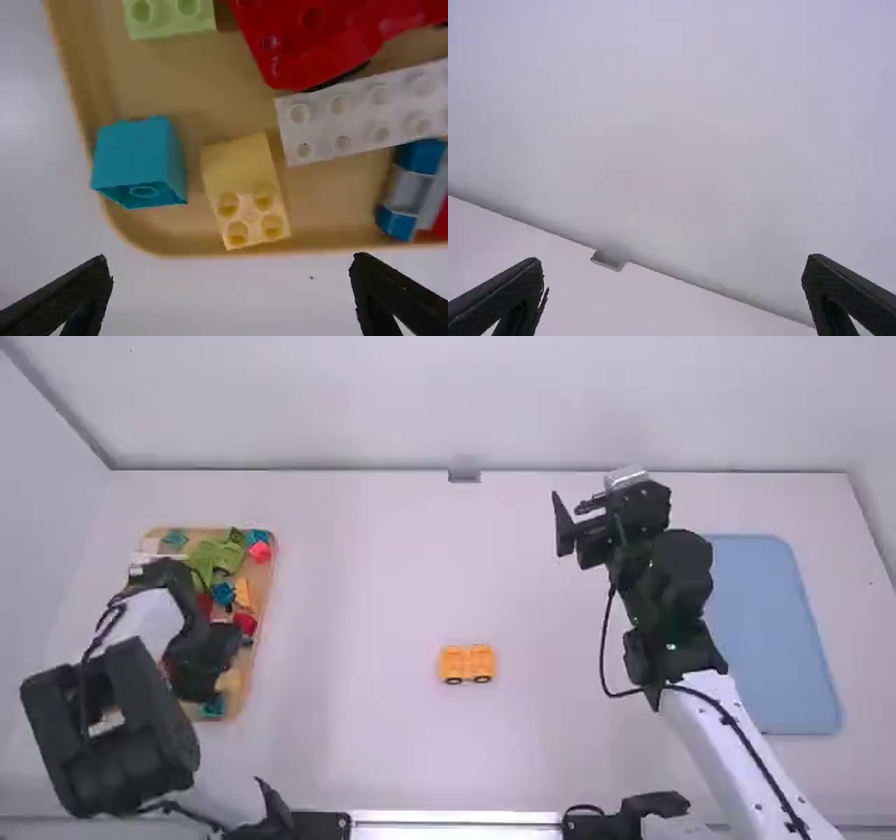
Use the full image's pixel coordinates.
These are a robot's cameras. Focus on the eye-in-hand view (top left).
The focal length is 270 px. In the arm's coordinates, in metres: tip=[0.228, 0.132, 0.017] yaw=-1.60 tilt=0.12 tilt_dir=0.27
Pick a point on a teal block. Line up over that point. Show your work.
Teal block: at (137, 156)
Where the gripper would land: (233, 220)
Gap right in the picture ≈ -0.041 m
Gap up in the picture ≈ 0.032 m
Picture right, in the arm's axes = (cos(yaw), sin(yaw)) = (cos(-1.60), sin(-1.60)) = (-0.029, -1.000)
Picture up, in the arm's axes = (-sin(yaw), cos(yaw)) = (1.000, -0.029)
Move = gap right × picture right + gap up × picture up = -0.041 × (-0.029, -1.000) + 0.032 × (1.000, -0.029) = (0.033, 0.040) m
Goal = tip + move = (0.228, 0.132) + (0.033, 0.040) = (0.261, 0.172) m
Length of the move = √(0.033² + 0.040²) = 0.052 m
Already lined up (within 0.02 m)? 0.052 ≥ 0.02, so no
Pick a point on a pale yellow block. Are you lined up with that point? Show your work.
Pale yellow block: at (249, 190)
Where the gripper would land: (233, 220)
Gap right in the picture ≈ 0.007 m
Gap up in the picture ≈ 0.016 m
Picture right, in the arm's axes = (cos(yaw), sin(yaw)) = (cos(-1.60), sin(-1.60)) = (-0.029, -1.000)
Picture up, in the arm's axes = (-sin(yaw), cos(yaw)) = (1.000, -0.029)
Move = gap right × picture right + gap up × picture up = 0.007 × (-0.029, -1.000) + 0.016 × (1.000, -0.029) = (0.016, -0.007) m
Goal = tip + move = (0.228, 0.132) + (0.016, -0.007) = (0.244, 0.125) m
Length of the move = √(0.016² + (-0.007)²) = 0.017 m
Lined up (within 0.02 m)? 0.017 < 0.02, so yes
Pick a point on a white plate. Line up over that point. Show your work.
White plate: at (360, 112)
Where the gripper would land: (233, 220)
Gap right in the picture ≈ 0.051 m
Gap up in the picture ≈ 0.049 m
Picture right, in the arm's axes = (cos(yaw), sin(yaw)) = (cos(-1.60), sin(-1.60)) = (-0.029, -1.000)
Picture up, in the arm's axes = (-sin(yaw), cos(yaw)) = (1.000, -0.029)
Move = gap right × picture right + gap up × picture up = 0.051 × (-0.029, -1.000) + 0.049 × (1.000, -0.029) = (0.048, -0.052) m
Goal = tip + move = (0.228, 0.132) + (0.048, -0.052) = (0.276, 0.080) m
Length of the move = √(0.048² + (-0.052)²) = 0.071 m
Already lined up (within 0.02 m)? 0.071 ≥ 0.02, so no
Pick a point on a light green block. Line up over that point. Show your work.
Light green block: at (168, 14)
Where the gripper would land: (233, 220)
Gap right in the picture ≈ -0.022 m
Gap up in the picture ≈ 0.084 m
Picture right, in the arm's axes = (cos(yaw), sin(yaw)) = (cos(-1.60), sin(-1.60)) = (-0.029, -1.000)
Picture up, in the arm's axes = (-sin(yaw), cos(yaw)) = (1.000, -0.029)
Move = gap right × picture right + gap up × picture up = -0.022 × (-0.029, -1.000) + 0.084 × (1.000, -0.029) = (0.085, 0.020) m
Goal = tip + move = (0.228, 0.132) + (0.085, 0.020) = (0.313, 0.152) m
Length of the move = √(0.085² + 0.020²) = 0.087 m
Already lined up (within 0.02 m)? 0.087 ≥ 0.02, so no
